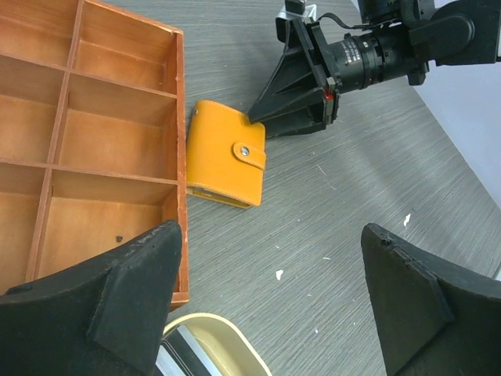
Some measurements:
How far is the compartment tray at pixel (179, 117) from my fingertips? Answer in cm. Around 17.4 centimetres to the compartment tray at pixel (179, 117).
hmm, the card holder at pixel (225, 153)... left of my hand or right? That's left.
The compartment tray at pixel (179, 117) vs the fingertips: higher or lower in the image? In the image, the compartment tray at pixel (179, 117) appears higher than the fingertips.
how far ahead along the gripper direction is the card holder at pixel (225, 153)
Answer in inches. That'd be 6.1 inches.
